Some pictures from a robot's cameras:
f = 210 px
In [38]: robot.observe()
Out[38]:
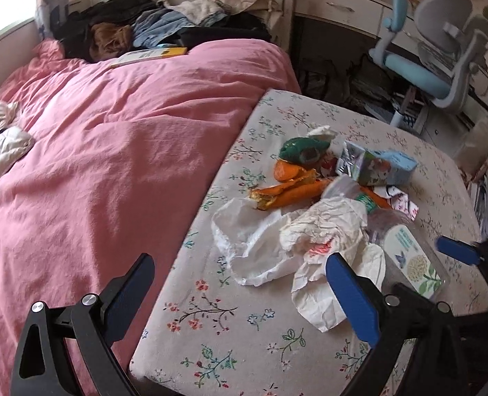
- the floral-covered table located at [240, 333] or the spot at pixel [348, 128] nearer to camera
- the floral-covered table located at [240, 333]
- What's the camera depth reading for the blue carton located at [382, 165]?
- roughly 20 centimetres
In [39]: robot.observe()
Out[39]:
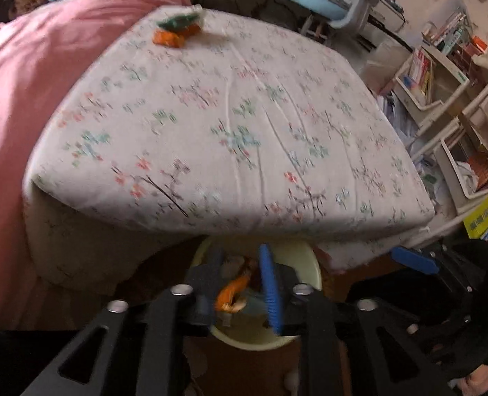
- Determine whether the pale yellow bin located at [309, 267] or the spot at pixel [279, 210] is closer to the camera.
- the spot at pixel [279, 210]
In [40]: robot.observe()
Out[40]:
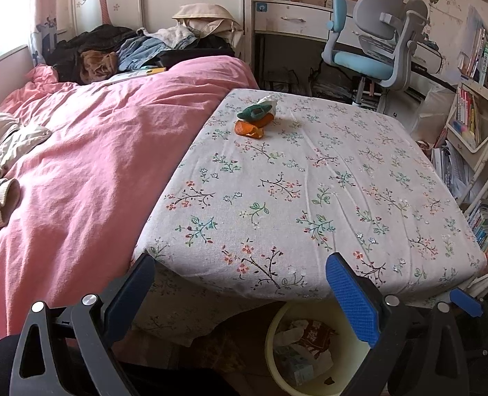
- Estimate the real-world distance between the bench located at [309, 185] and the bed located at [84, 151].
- roughly 34 centimetres
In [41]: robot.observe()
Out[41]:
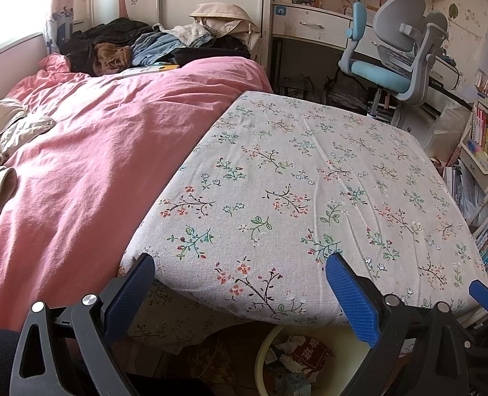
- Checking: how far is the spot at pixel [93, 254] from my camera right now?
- roughly 17 centimetres
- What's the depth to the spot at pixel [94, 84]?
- roughly 52 centimetres
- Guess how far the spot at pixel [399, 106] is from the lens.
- roughly 97 centimetres
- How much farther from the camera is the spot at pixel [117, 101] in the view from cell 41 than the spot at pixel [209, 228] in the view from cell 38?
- 17 centimetres
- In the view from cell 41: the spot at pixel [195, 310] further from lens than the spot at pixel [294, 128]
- nope
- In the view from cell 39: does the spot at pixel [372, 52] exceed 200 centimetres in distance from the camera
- nope
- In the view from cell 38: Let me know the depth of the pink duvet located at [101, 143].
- roughly 21 centimetres
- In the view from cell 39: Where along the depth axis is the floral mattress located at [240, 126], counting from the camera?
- roughly 19 centimetres
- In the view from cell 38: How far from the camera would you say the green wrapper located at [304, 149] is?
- roughly 24 centimetres
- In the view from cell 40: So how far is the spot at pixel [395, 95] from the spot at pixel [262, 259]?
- roughly 130 centimetres
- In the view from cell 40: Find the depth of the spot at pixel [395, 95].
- roughly 90 centimetres
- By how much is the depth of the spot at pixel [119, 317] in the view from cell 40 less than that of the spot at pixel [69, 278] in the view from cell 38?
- 7 centimetres
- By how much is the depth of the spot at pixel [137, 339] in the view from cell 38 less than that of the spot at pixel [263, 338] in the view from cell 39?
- 15 centimetres
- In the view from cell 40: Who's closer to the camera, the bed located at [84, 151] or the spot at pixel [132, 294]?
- the spot at pixel [132, 294]
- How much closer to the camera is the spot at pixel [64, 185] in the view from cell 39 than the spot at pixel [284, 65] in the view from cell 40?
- 130 centimetres
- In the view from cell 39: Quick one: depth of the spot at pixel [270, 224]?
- roughly 17 centimetres
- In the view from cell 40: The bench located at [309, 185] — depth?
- roughly 27 centimetres
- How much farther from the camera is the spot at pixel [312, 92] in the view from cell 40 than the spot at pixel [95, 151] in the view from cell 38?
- 114 centimetres
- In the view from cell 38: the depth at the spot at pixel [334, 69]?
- roughly 115 centimetres
